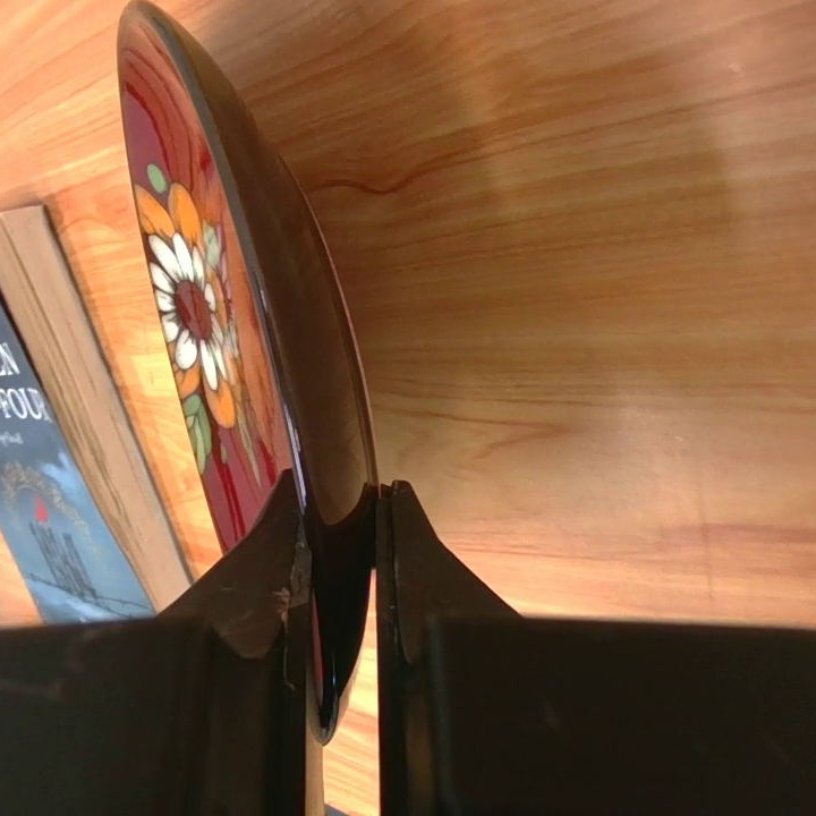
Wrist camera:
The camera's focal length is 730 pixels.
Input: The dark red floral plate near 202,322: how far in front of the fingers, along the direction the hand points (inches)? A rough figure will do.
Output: I'd say 2 inches.
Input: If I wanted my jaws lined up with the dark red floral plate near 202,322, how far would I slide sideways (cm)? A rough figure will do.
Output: My estimate is 4 centimeters left.
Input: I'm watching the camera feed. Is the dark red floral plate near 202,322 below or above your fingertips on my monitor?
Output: The dark red floral plate near 202,322 appears above the fingertips in the photo.
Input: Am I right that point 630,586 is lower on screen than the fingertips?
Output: Yes.
